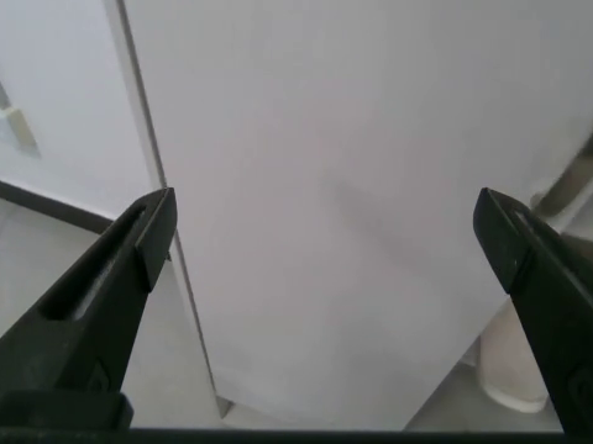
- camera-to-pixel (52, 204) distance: 0.993m
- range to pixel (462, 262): 0.283m
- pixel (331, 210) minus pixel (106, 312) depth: 0.206m
